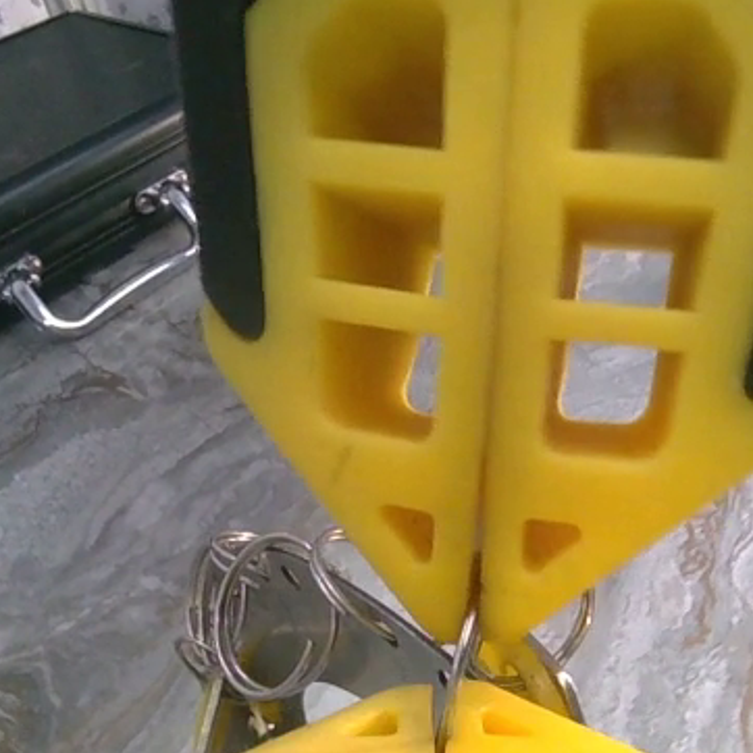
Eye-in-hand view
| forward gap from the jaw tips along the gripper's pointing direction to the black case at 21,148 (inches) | 14.0 |
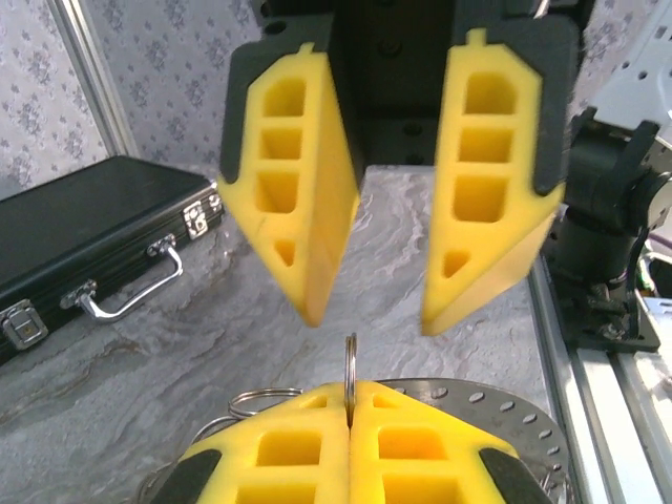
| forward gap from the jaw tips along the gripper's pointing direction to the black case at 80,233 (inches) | 11.9 |
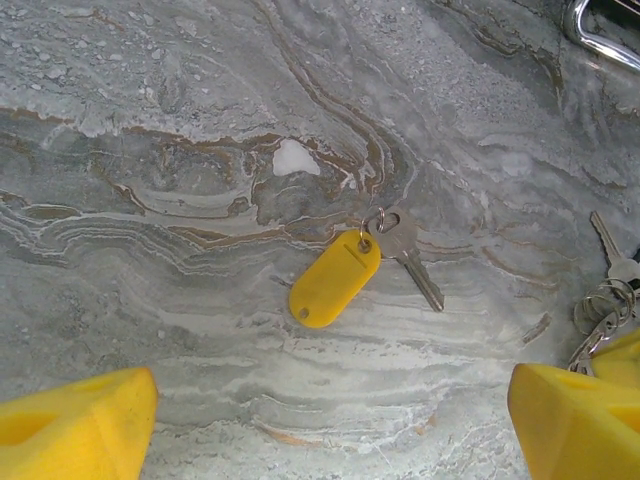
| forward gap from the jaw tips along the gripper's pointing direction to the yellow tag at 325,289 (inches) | 2.7 |
